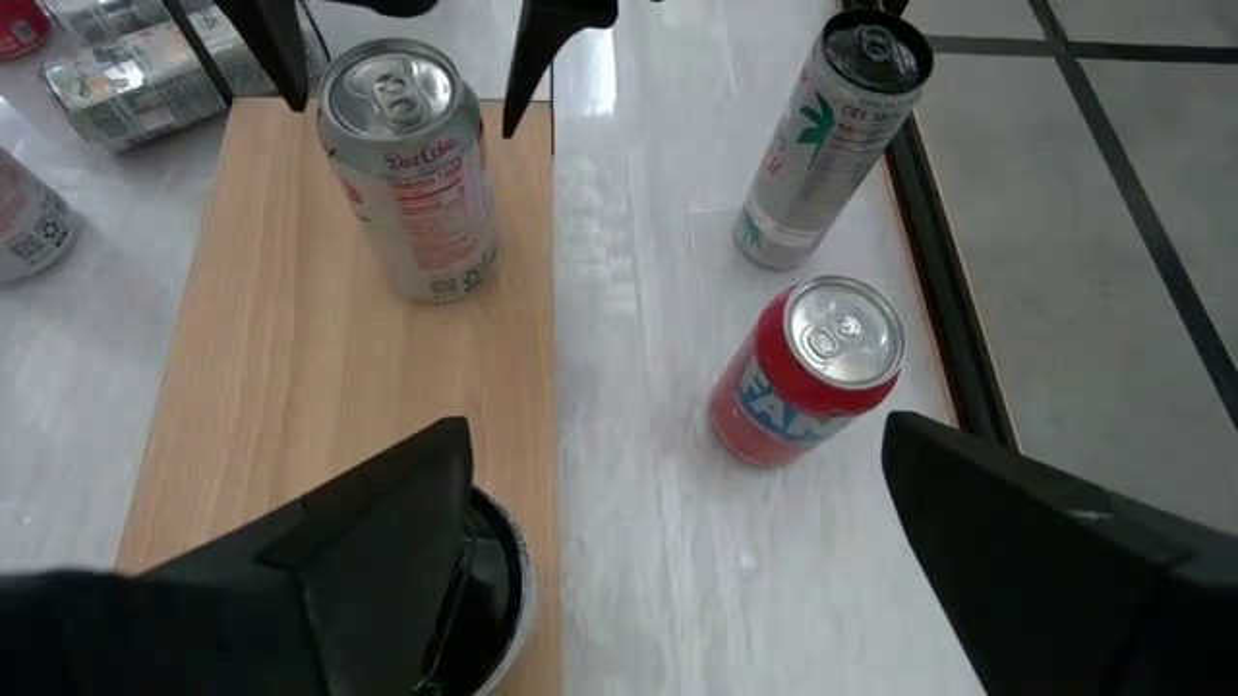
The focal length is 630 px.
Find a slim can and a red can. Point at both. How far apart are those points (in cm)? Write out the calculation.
Slim can: at (865, 68), depth ~ 29.1 cm
Red can: at (809, 374), depth ~ 26.2 cm
Gap in the image plane ~ 14.5 cm
Depth gap = 29.1 - 26.2 = 2.9 cm
Straight-line distance = sqrt(gap in the image plane**2 + depth gap**2) = sqrt(14.5**2 + 2.9**2) = 14.8 cm
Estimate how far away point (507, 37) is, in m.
0.49
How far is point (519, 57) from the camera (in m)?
0.23
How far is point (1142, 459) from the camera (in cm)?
132.2
